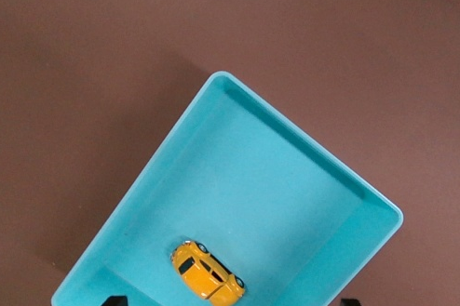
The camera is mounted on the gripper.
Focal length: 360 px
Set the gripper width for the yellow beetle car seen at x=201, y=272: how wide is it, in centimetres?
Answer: About 4.8 cm.
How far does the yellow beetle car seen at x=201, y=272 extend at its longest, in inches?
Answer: About 4.1 in.
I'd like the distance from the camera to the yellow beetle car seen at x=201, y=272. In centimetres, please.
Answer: About 45.9 cm.
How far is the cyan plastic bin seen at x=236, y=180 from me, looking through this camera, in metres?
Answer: About 0.464 m.
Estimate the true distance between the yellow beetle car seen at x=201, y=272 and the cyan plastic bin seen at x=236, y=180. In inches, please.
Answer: About 4.9 in.
